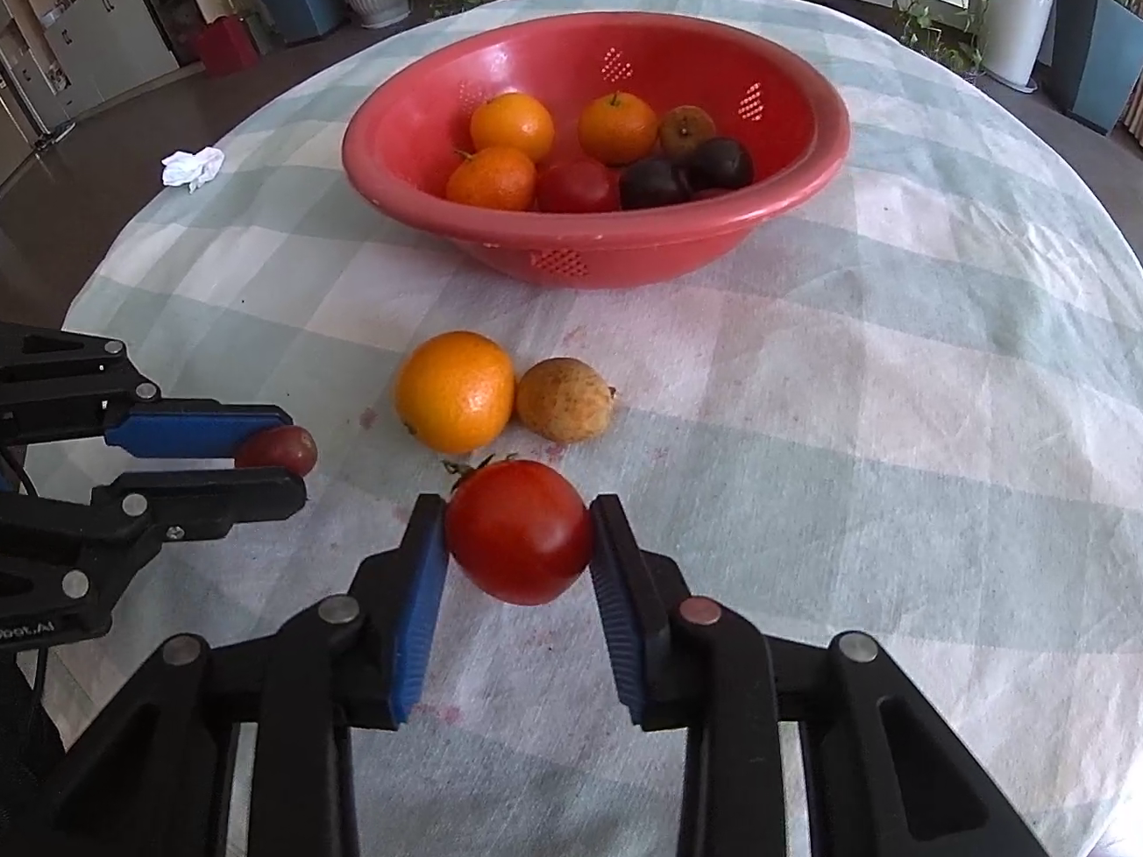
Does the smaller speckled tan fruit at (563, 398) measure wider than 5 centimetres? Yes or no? No.
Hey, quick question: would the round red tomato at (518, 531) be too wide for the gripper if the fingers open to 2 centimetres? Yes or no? Yes.
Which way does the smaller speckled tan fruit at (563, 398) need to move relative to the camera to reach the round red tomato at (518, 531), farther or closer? Closer.
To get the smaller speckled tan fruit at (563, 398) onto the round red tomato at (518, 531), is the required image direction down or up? Down.
